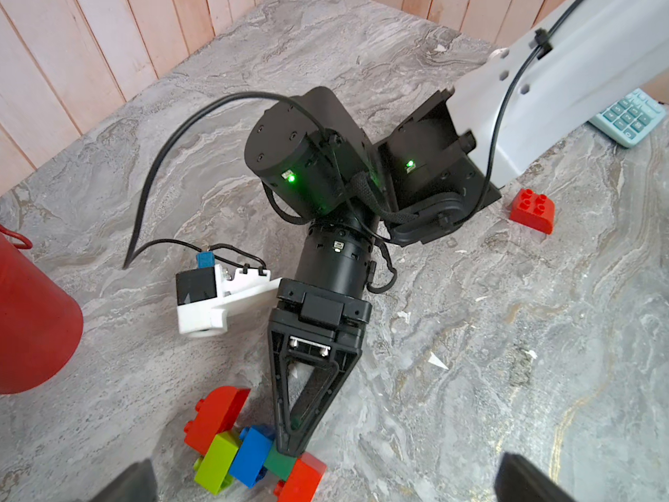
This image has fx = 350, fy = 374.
The blue plug at <205, 260> appears at a camera distance of 28.0 cm.
The distance from the camera to point <62, 170> exceeds that to point <572, 474> by 12.4 cm.
Ranking the white bracket at <207, 310> and point <35, 261> by depth, the farther comes out as point <35, 261>.
The camera is separated from point <415, 40> by 60.9 cm.
In this photo, of point <390, 72> and point <507, 196>, the one closer to the camera is point <507, 196>.
